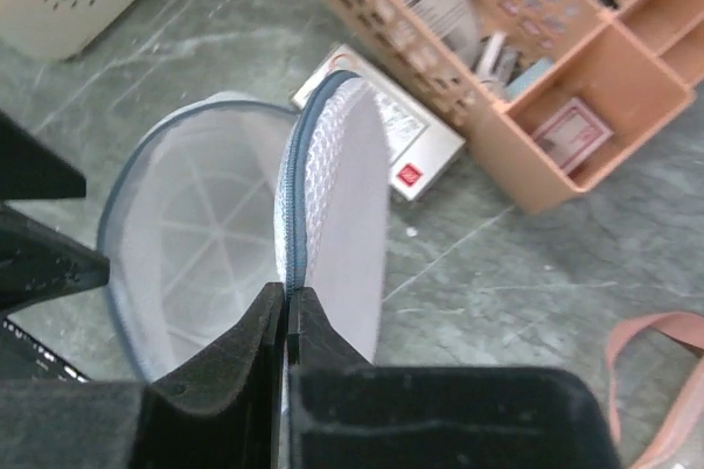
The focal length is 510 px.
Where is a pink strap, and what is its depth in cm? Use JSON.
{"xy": [691, 329], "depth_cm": 33.4}
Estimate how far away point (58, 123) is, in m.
0.415
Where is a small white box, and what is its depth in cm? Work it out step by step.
Position in the image: (574, 132)
Edge pixels: (554, 114), (589, 154)
Span in pixels = sqrt((589 - 554)^2 + (154 - 114)^2) = 53 px
True span: about 3.6 cm
Depth = focal length * true span / span in pixels = 510 * 3.6 / 53 = 34.6 cm
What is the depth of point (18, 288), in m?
0.188
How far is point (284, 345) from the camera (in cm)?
10.5
